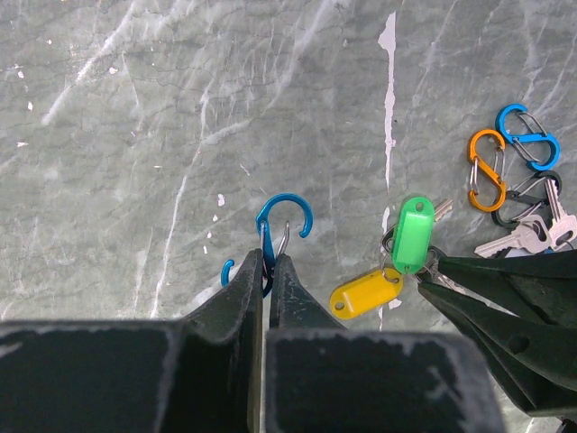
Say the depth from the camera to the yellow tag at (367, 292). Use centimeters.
22.1 cm.
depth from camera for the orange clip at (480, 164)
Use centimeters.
21.7 cm.
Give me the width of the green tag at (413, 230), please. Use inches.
0.9 in.
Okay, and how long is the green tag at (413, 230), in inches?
1.9 in.
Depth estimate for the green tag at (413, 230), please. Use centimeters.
21.7 cm.
